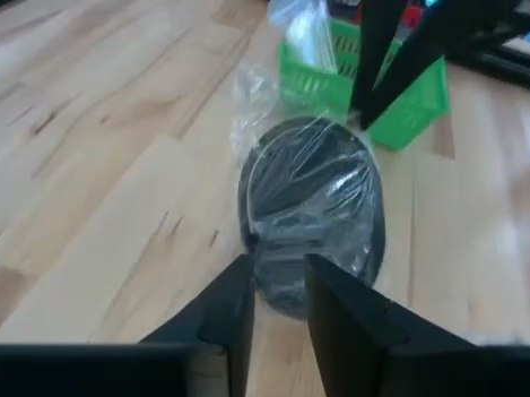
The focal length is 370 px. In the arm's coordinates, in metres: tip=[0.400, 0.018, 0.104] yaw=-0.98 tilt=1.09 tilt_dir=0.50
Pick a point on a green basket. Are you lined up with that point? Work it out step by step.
Green basket: at (322, 88)
Where the gripper would land, going straight down: (233, 386)
Gap right in the image ≈ 0.063 m
Gap up in the image ≈ 0.230 m
Image right, in the arm's axes = (cos(yaw), sin(yaw)) = (cos(-0.98), sin(-0.98)) = (0.557, -0.830)
Image up, in the arm's axes = (-sin(yaw), cos(yaw)) = (0.830, 0.557)
Move = gap right · image right + gap up · image up = 0.063 · (0.557, -0.830) + 0.230 · (0.830, 0.557) = (0.226, 0.076) m
Target = tip + move = (0.400, 0.018) + (0.226, 0.076) = (0.626, 0.094) m
Length of the move = √(0.226² + 0.076²) = 0.238 m
Lined up (within 0.02 m)? 0.238 ≥ 0.02, so no
